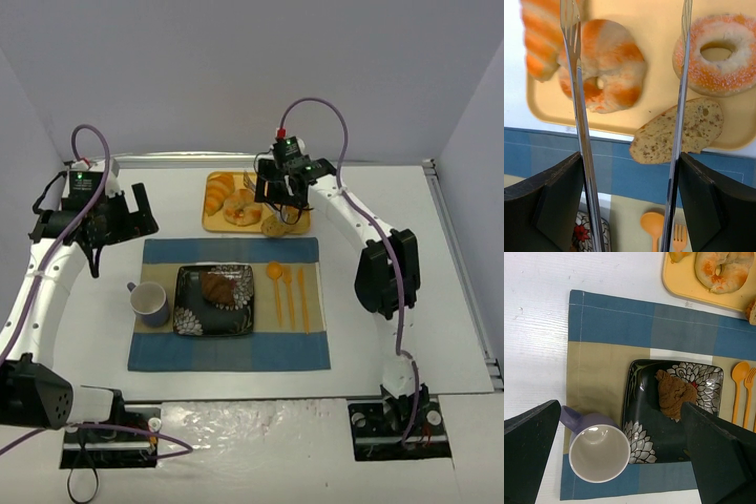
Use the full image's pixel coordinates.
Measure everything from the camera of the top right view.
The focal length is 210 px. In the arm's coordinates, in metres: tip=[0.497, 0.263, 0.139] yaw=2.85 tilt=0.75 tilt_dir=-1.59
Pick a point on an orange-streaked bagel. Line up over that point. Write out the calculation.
Orange-streaked bagel: at (608, 63)
Going straight down, the gripper lands at: (649, 134)
Error right in the image ≈ -0.045 m
Error up in the image ≈ 0.077 m
Image right, in the arm's axes = (cos(yaw), sin(yaw)) = (cos(2.85), sin(2.85)) = (-0.958, 0.287)
Image up, in the arm's axes = (-sin(yaw), cos(yaw)) = (-0.287, -0.958)
Move = error right * image right + error up * image up = -0.045 * (-0.958, 0.287) + 0.077 * (-0.287, -0.958) = (0.021, -0.087) m
Target = tip + move = (0.497, 0.263) + (0.021, -0.087) = (0.518, 0.176) m
Length of the move = sqrt(0.021^2 + (-0.087)^2) = 0.089 m
Lined up before moving (within 0.02 m)? 0.089 >= 0.02, so no
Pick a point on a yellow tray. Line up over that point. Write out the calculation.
Yellow tray: at (657, 63)
Going straight down, the gripper lands at: (649, 134)
Error right in the image ≈ 0.004 m
Error up in the image ≈ 0.081 m
Image right, in the arm's axes = (cos(yaw), sin(yaw)) = (cos(2.85), sin(2.85)) = (-0.958, 0.287)
Image up, in the arm's axes = (-sin(yaw), cos(yaw)) = (-0.287, -0.958)
Move = error right * image right + error up * image up = 0.004 * (-0.958, 0.287) + 0.081 * (-0.287, -0.958) = (-0.027, -0.076) m
Target = tip + move = (0.497, 0.263) + (-0.027, -0.076) = (0.470, 0.187) m
Length of the move = sqrt((-0.027)^2 + (-0.076)^2) = 0.081 m
Lined up before moving (within 0.02 m)? 0.081 >= 0.02, so no
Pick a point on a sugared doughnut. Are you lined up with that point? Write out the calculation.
Sugared doughnut: at (726, 52)
Going straight down, the gripper lands at: (649, 134)
Error right in the image ≈ 0.079 m
Error up in the image ≈ 0.087 m
Image right, in the arm's axes = (cos(yaw), sin(yaw)) = (cos(2.85), sin(2.85)) = (-0.958, 0.287)
Image up, in the arm's axes = (-sin(yaw), cos(yaw)) = (-0.287, -0.958)
Move = error right * image right + error up * image up = 0.079 * (-0.958, 0.287) + 0.087 * (-0.287, -0.958) = (-0.101, -0.061) m
Target = tip + move = (0.497, 0.263) + (-0.101, -0.061) = (0.396, 0.202) m
Length of the move = sqrt((-0.101)^2 + (-0.061)^2) = 0.118 m
Lined up (within 0.02 m)? 0.118 >= 0.02, so no
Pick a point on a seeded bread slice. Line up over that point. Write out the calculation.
Seeded bread slice: at (698, 126)
Going straight down, the gripper lands at: (649, 134)
Error right in the image ≈ 0.051 m
Error up in the image ≈ 0.008 m
Image right, in the arm's axes = (cos(yaw), sin(yaw)) = (cos(2.85), sin(2.85)) = (-0.958, 0.287)
Image up, in the arm's axes = (-sin(yaw), cos(yaw)) = (-0.287, -0.958)
Move = error right * image right + error up * image up = 0.051 * (-0.958, 0.287) + 0.008 * (-0.287, -0.958) = (-0.051, 0.007) m
Target = tip + move = (0.497, 0.263) + (-0.051, 0.007) = (0.446, 0.270) m
Length of the move = sqrt((-0.051)^2 + 0.007^2) = 0.051 m
Lined up before moving (within 0.02 m)? 0.051 >= 0.02, so no
